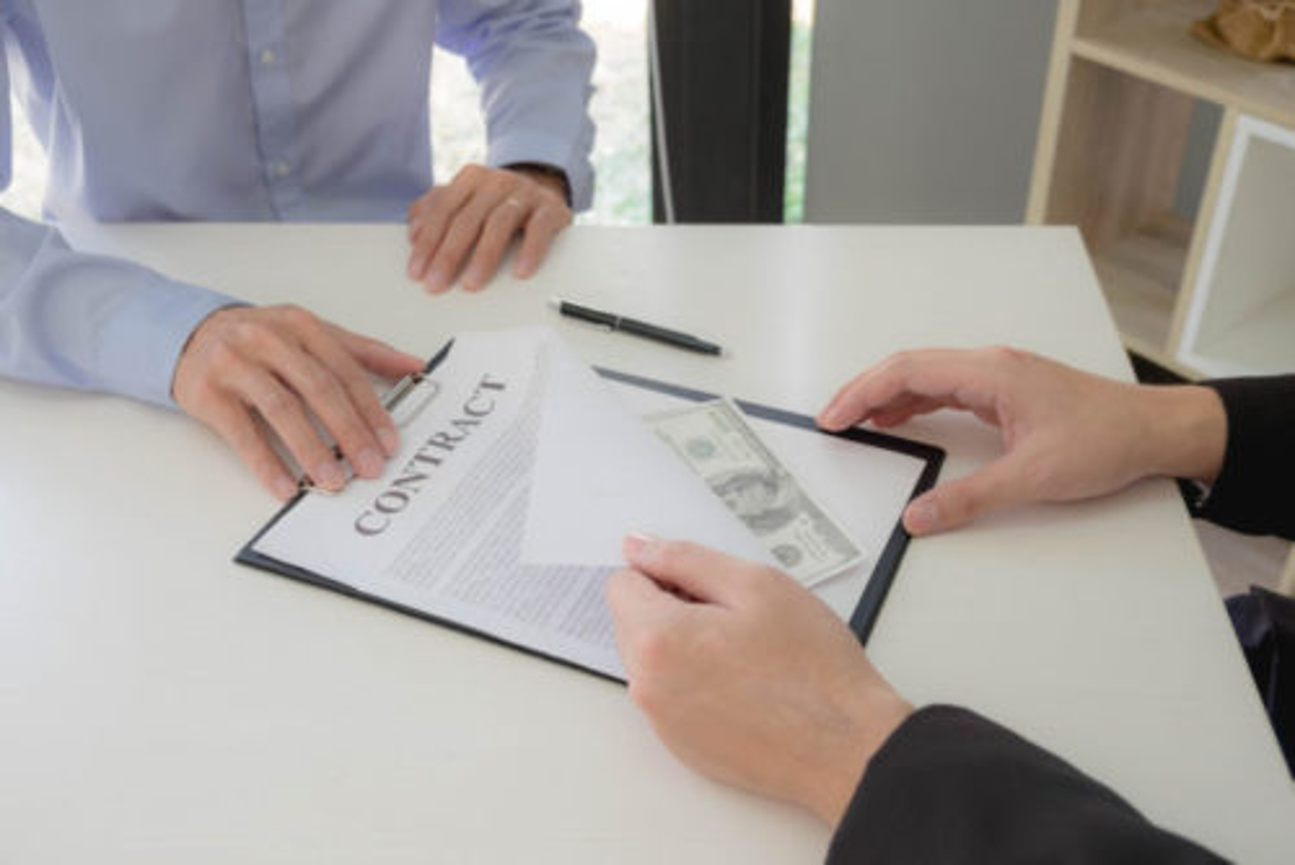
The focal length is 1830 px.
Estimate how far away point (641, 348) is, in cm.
113.0
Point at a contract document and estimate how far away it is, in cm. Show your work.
Location: (493, 506)
Edge pixels: (244, 547), (918, 464)
Span in pixels = sqrt((918 - 244)^2 + (547 - 464)^2) = 679 px
True span ≈ 36.2 cm
Depth = focal length * true span / span in pixels = 1830 * 36.2 / 679 = 97.6 cm
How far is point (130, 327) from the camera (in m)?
1.091
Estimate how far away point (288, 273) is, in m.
1.222
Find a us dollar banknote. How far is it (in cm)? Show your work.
Location: (757, 488)
Edge pixels: (672, 410), (840, 571)
Span in pixels = sqrt((840 - 672)^2 + (571 - 410)^2) = 233 px
True span ≈ 12.7 cm
Depth = focal length * true span / span in pixels = 1830 * 12.7 / 233 = 99.7 cm
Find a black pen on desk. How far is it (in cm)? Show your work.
Location: (635, 327)
Edge pixels: (550, 301), (723, 350)
Span in pixels = sqrt((723 - 550)^2 + (350 - 301)^2) = 180 px
True span ≈ 11.2 cm
Depth = focal length * true span / span in pixels = 1830 * 11.2 / 180 = 113.9 cm
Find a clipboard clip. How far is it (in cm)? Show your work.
Location: (397, 413)
Edge pixels: (299, 490), (431, 379)
Span in pixels = sqrt((431 - 299)^2 + (490 - 379)^2) = 172 px
True span ≈ 10.1 cm
Depth = focal length * true span / span in pixels = 1830 * 10.1 / 172 = 107.5 cm
